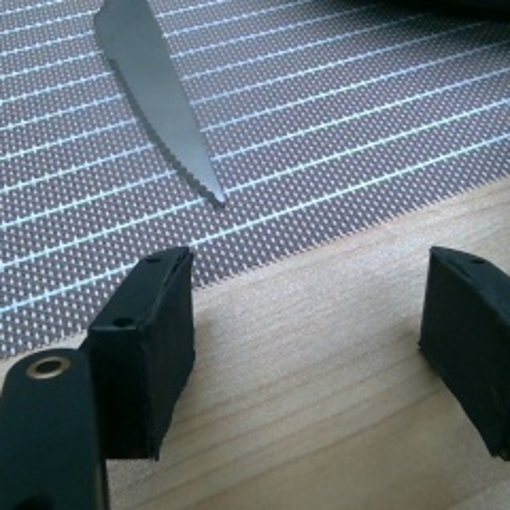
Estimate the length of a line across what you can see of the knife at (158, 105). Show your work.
Physical size ≈ 1.7 cm
Opposite edges: (137, 115), (186, 94)
Apparent size = √((186 - 137)² + (115 - 94)²) = 53 px
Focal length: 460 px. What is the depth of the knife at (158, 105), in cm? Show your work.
Depth = focal length · physical size / apparent size = 460 · 1.7 / 53 = 14.8 cm
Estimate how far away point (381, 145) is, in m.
0.138
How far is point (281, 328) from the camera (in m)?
0.109
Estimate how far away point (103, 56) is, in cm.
16.0
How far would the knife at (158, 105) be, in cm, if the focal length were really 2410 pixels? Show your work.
Depth = focal length · physical size / apparent size = 2410 · 1.7 / 53 = 77.3 cm
